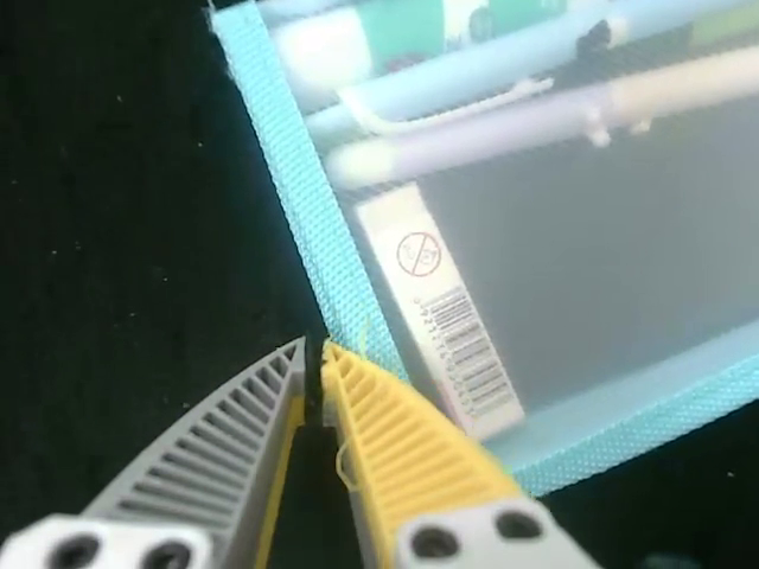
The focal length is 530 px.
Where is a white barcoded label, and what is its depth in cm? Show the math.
Location: (444, 320)
Endpoints: (385, 195), (495, 431)
Size in the image = sqrt((495 - 385)**2 + (431 - 195)**2) = 260 px
Physical size ~ 7.2 cm
Distance from the camera = focal length * physical size / size in the image = 530 * 7.2 / 260 = 14.7 cm
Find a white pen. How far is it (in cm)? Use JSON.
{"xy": [629, 101], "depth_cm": 15.8}
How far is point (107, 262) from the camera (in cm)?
17.2
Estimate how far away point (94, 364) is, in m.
0.165
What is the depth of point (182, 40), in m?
0.186
